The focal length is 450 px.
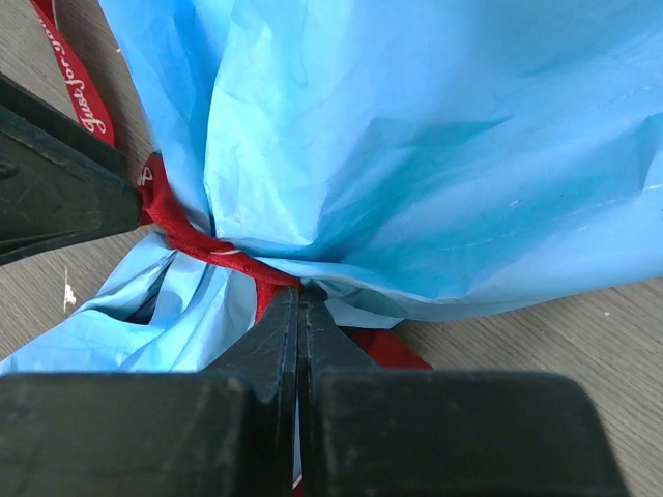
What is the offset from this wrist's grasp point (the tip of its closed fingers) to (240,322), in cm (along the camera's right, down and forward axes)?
(-1.9, 0.7, -0.5)

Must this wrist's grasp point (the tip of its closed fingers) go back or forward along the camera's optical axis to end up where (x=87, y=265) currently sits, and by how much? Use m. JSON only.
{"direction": "forward", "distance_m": 0.073}

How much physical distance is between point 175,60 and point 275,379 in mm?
98

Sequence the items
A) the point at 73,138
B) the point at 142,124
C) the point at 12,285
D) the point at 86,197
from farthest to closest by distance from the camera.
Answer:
the point at 12,285, the point at 142,124, the point at 73,138, the point at 86,197

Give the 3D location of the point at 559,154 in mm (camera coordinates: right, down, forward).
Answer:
(52, -21, 105)

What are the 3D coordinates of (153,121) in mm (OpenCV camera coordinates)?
(-50, -36, 124)

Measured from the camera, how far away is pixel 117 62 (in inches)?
8.52

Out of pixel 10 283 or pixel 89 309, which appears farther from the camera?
pixel 10 283

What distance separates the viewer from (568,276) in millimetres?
100

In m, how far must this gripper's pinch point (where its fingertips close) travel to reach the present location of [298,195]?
0.04

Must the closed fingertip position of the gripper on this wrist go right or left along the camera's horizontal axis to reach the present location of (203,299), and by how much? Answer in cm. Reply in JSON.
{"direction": "left", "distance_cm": 3.1}

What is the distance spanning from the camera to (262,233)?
0.13m

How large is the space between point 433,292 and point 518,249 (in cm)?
2.2

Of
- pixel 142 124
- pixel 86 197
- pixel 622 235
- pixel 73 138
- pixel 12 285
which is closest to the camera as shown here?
pixel 622 235

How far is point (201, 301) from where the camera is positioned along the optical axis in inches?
5.65

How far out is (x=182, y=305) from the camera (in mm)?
147

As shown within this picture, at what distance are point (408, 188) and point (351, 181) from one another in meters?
0.02

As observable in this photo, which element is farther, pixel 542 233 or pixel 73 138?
pixel 73 138

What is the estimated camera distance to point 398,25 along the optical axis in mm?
97

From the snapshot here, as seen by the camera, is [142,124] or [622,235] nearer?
[622,235]

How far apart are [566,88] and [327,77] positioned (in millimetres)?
56

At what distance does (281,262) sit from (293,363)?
48 millimetres

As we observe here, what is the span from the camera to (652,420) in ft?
0.51

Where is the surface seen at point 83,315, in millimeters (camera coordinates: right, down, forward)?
(-90, 24, 156)

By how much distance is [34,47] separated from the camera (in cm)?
23.2

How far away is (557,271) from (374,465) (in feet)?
0.28

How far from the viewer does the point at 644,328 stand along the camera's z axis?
6.11 inches
